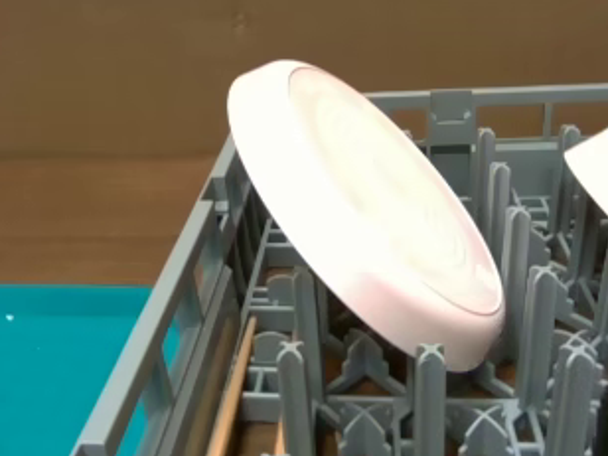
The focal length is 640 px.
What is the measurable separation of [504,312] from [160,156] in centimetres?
43.0

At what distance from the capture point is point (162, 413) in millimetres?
264

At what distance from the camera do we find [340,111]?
1.050 feet

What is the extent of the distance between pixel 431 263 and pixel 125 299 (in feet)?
0.732

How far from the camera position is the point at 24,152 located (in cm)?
67.7

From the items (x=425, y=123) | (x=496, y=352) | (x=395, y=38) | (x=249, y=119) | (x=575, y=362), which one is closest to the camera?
(x=575, y=362)

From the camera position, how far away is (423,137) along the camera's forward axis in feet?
1.585

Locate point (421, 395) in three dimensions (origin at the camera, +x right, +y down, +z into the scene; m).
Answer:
(0.044, 0.062, 0.245)

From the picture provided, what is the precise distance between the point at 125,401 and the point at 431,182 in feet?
0.696

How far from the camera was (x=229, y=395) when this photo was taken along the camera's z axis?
0.325 m

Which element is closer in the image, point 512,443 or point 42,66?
point 512,443

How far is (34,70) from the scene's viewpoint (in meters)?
0.627

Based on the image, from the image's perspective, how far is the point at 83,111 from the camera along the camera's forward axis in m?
0.643

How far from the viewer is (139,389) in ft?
0.754

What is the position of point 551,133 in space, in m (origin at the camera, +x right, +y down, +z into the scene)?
(0.189, -0.073, 0.490)

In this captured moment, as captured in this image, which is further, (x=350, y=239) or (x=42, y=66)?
(x=42, y=66)

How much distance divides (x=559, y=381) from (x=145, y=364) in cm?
15.2

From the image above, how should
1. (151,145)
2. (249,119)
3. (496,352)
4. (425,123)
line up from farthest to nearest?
(151,145)
(425,123)
(496,352)
(249,119)

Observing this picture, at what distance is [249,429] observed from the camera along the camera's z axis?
13.25 inches

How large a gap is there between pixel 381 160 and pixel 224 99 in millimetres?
331

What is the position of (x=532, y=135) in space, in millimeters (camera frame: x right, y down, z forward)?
(180, -74, 505)

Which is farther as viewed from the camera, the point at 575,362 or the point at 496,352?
the point at 496,352

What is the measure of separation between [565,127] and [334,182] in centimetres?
23.4
